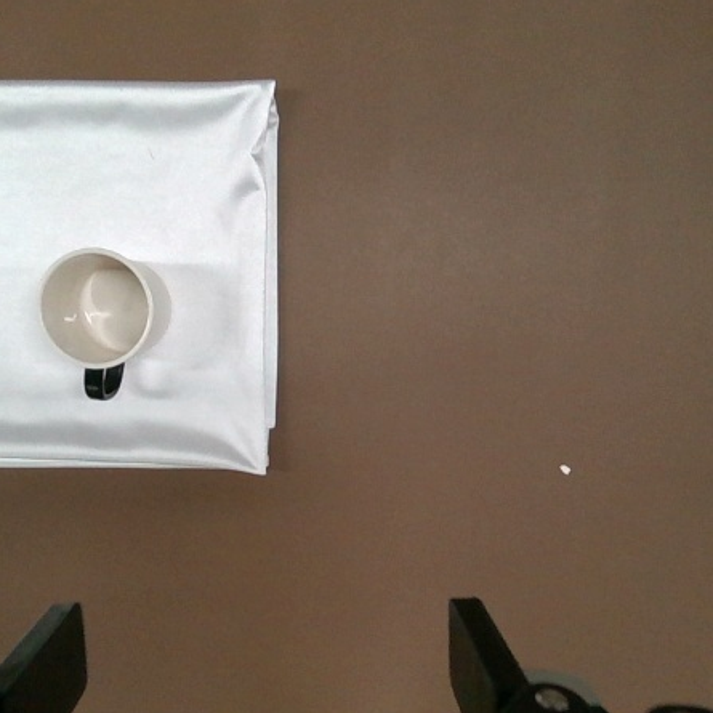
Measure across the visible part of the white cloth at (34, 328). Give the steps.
Real size ≈ 34.6 cm
Edge pixels: (34, 466), (35, 83)
Apparent size = sqrt((35 - 34)^2 + (466 - 83)^2) = 383 px
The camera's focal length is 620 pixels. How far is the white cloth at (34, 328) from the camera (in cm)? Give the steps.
Depth = focal length * real size / apparent size = 620 * 34.6 / 383 = 56.0 cm
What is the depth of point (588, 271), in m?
0.56
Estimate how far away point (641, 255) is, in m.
0.56
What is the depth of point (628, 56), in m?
0.54
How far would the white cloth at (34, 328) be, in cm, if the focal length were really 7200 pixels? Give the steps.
Depth = focal length * real size / apparent size = 7200 * 34.6 / 383 = 650.4 cm
